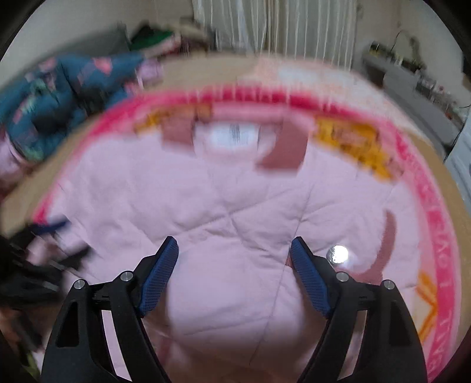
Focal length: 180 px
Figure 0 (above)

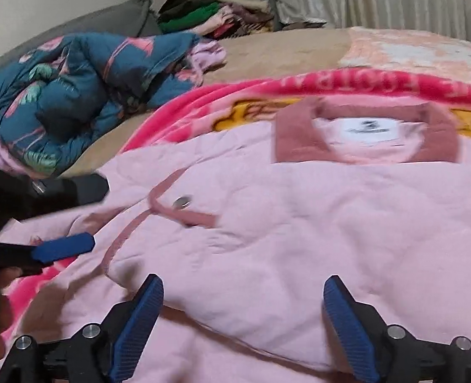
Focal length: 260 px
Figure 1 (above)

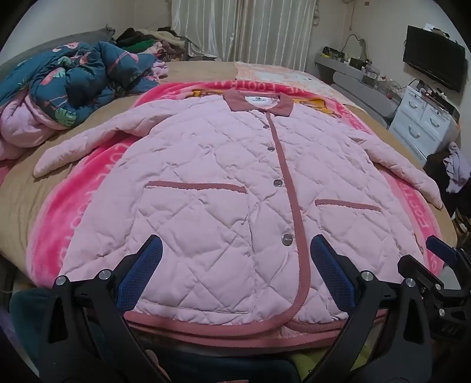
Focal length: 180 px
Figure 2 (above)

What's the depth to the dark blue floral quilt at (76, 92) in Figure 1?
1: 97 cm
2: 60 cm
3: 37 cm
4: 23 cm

2

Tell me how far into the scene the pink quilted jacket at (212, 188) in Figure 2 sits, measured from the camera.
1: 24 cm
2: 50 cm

1

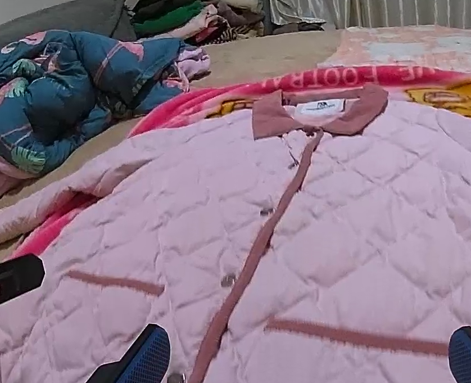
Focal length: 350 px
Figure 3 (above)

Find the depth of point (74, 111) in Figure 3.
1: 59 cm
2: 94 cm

2

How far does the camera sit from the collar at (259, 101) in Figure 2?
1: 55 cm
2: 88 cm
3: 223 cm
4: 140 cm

1

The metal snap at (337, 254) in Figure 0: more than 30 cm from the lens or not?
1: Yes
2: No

2

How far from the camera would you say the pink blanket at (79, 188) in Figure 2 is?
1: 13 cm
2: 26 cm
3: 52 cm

2

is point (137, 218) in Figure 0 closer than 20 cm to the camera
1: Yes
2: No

1

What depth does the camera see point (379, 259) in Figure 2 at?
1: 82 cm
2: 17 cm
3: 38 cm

2

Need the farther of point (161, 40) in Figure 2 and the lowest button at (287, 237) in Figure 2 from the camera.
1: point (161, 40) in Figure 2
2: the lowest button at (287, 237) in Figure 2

1

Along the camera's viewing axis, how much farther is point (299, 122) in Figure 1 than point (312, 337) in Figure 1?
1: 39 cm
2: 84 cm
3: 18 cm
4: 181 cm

3

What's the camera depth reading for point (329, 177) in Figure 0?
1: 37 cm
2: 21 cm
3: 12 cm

2

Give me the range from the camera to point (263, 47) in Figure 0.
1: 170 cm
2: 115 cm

1

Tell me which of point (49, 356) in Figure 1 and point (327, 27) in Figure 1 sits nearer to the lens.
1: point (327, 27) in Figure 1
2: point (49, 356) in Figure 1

2

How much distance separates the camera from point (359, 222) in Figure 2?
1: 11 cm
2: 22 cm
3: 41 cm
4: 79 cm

2

